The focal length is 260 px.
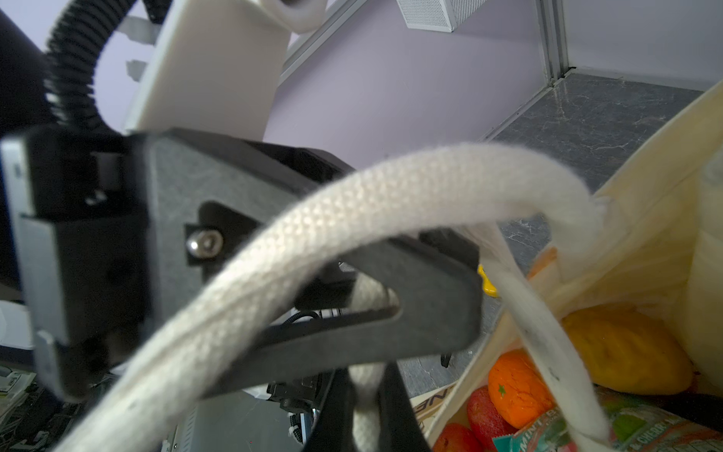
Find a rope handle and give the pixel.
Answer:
(366, 430)

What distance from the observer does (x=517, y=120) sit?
1.897 ft

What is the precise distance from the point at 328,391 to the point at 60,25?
0.110 metres

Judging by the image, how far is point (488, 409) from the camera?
11.71 inches

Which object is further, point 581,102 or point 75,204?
point 581,102

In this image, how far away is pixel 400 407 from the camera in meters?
0.068

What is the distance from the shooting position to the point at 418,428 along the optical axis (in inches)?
2.46

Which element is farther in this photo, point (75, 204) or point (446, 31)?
point (446, 31)

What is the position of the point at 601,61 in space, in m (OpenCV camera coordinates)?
(0.497, -0.321, 0.520)

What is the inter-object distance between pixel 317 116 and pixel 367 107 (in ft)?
0.356

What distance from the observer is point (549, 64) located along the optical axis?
0.594 m

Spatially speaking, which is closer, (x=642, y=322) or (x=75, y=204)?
(x=75, y=204)

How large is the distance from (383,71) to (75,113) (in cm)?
54.1

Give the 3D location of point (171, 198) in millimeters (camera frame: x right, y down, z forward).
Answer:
(-44, -6, 61)

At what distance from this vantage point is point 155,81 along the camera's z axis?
7.1cm

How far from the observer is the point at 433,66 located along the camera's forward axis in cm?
54.1

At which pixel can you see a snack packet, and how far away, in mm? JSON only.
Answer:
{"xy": [638, 434], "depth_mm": 185}

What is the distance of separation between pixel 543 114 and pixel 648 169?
1.755ft

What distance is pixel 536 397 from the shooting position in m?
0.256
